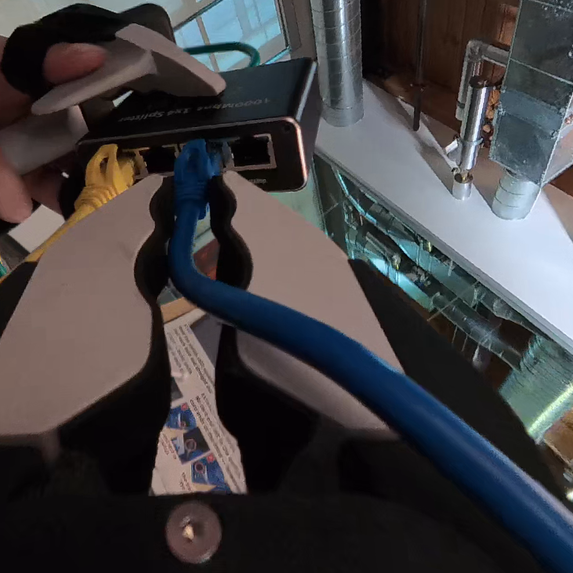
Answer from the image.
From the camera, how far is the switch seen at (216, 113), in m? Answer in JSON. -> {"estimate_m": 0.154}
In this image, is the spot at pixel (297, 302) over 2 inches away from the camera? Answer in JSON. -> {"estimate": true}
